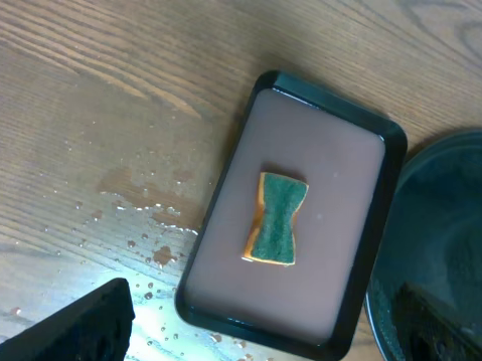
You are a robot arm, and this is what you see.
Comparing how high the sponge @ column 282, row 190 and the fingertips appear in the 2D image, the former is higher.
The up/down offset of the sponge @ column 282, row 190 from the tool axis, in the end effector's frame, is 3.5 inches down.
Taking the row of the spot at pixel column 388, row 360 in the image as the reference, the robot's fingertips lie above it.
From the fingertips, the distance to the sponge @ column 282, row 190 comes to 10.0 inches.
